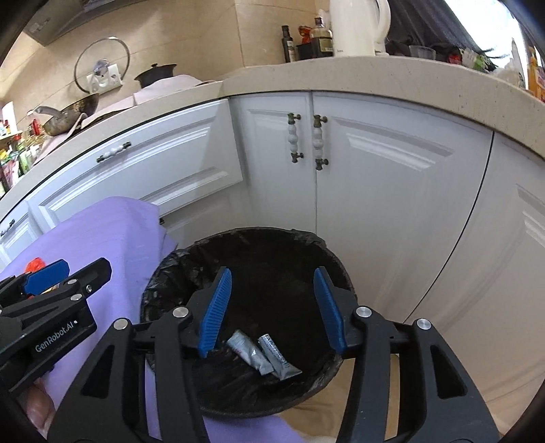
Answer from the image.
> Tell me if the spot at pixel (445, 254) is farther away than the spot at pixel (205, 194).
No
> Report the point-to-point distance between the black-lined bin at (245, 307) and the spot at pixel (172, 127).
About 52.7 cm
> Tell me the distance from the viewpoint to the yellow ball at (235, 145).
No yellow ball in view
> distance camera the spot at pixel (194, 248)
About 30.8 cm
